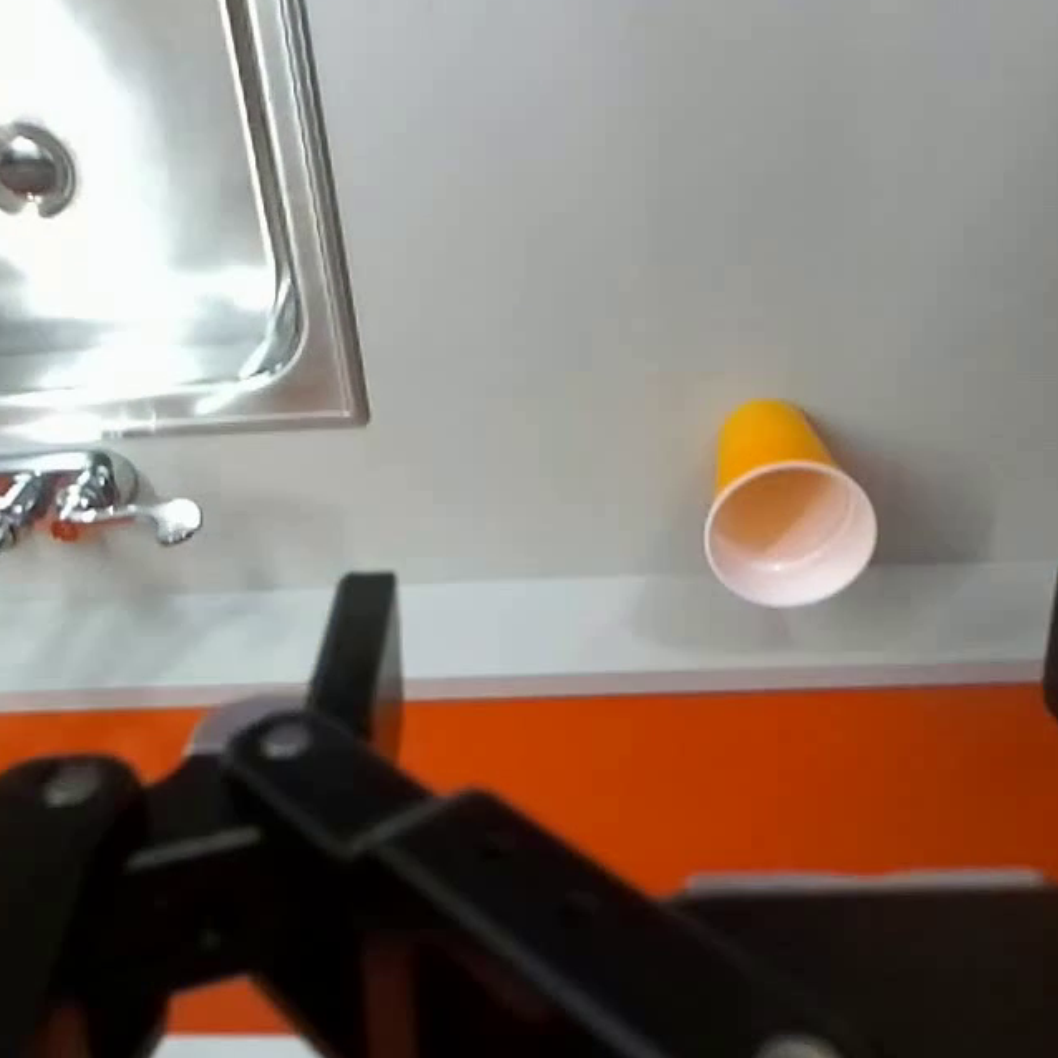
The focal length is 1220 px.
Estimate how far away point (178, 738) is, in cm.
74.7
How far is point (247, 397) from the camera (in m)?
0.782
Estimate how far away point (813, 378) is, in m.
0.749
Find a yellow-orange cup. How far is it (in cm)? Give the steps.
Pixel: (791, 518)
Edge pixels: (708, 561), (834, 464)
Apparent span = sqrt((834 - 708)^2 + (561 - 464)^2) = 159 px
True span ≈ 9.0 cm
Depth = focal length * true span / apparent span = 1220 * 9.0 / 159 = 69.1 cm
